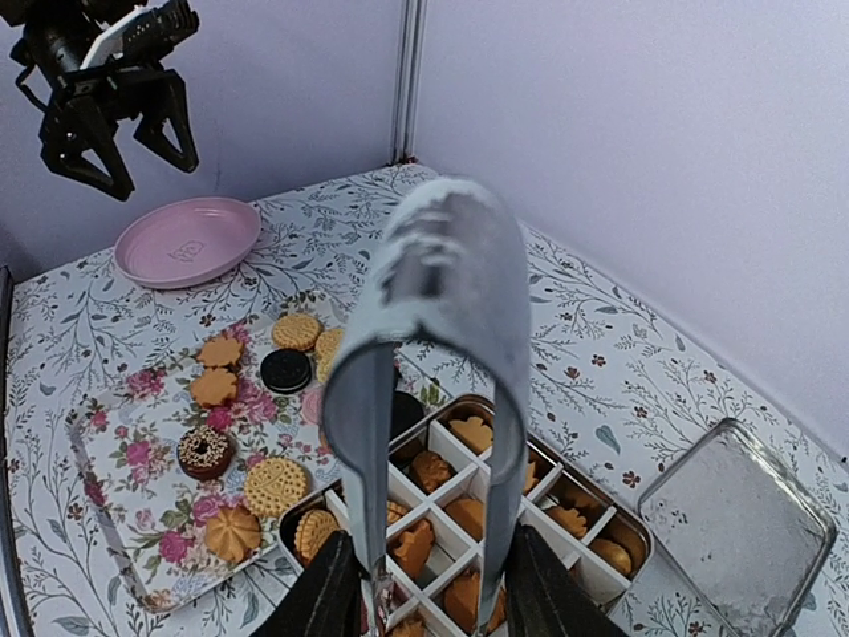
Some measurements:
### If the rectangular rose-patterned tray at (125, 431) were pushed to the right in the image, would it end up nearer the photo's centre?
Yes.

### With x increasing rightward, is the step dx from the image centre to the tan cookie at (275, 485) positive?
No.

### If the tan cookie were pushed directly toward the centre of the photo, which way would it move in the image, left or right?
Right.

